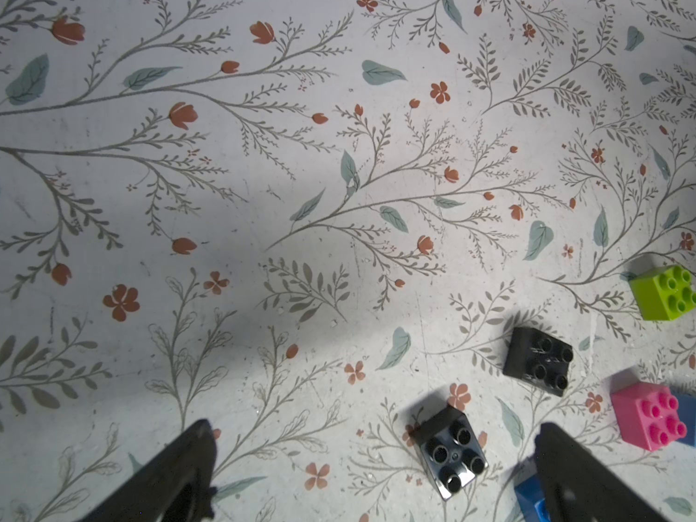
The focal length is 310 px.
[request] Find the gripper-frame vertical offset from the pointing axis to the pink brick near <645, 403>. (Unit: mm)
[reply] Move 87 millimeters down.
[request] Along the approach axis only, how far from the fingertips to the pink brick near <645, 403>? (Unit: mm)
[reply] That'd be 84 millimeters.
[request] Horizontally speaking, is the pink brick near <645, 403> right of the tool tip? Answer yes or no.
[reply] Yes
